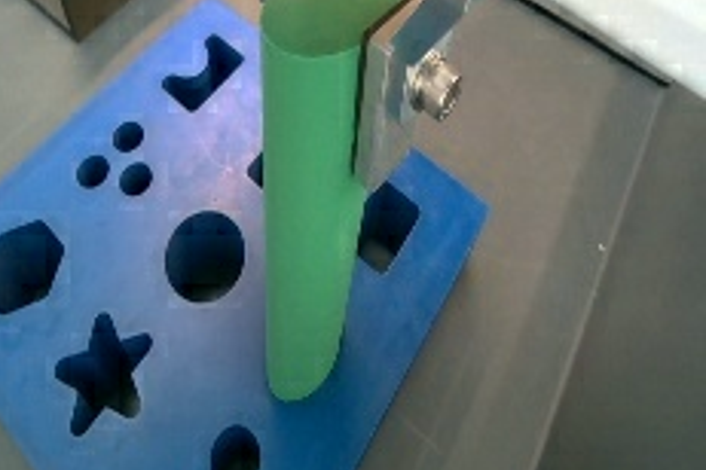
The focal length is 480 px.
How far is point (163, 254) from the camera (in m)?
0.260
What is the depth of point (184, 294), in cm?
29.4
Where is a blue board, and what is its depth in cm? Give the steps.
Pixel: (105, 297)
Edges: (11, 177), (366, 446)
Size in the image = sqrt((366 - 11)^2 + (446 - 177)^2) = 445 px
Physical size ≈ 22.9 cm
Distance from the camera = focal length * physical size / size in the image = 480 * 22.9 / 445 = 24.7 cm
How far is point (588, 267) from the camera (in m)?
0.323
